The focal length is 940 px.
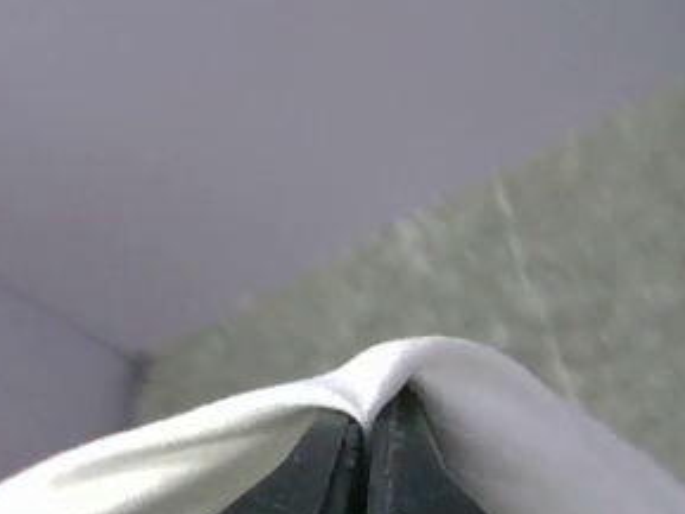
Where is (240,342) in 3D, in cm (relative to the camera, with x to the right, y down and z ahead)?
(-11.4, 9.7, 106.3)

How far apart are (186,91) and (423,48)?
22.2 centimetres

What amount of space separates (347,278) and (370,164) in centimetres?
13.1

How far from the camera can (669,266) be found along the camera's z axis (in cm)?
70.6

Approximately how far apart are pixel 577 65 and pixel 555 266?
179 millimetres

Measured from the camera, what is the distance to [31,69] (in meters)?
0.86

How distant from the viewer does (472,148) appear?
0.90m

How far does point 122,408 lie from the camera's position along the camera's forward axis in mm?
1211

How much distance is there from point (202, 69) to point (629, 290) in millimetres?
419

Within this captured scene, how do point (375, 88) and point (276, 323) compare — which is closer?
point (375, 88)

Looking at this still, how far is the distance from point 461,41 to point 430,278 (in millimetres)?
227

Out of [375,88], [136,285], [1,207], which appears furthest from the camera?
[136,285]

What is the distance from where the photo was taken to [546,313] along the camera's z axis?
2.520ft

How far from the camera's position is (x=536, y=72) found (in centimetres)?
81.9

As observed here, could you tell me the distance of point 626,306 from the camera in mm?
716

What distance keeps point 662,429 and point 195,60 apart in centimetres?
50.2

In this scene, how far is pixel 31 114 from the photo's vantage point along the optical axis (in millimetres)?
906

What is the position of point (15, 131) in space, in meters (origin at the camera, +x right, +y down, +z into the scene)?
(-0.314, -0.120, 0.925)

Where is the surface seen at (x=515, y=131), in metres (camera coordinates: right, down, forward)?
(0.164, -0.118, 0.876)

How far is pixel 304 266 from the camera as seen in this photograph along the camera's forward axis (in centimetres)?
105.4

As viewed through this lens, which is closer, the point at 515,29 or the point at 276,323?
the point at 515,29

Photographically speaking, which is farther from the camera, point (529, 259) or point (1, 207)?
point (1, 207)

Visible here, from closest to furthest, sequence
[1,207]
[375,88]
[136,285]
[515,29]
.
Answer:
[515,29], [375,88], [1,207], [136,285]
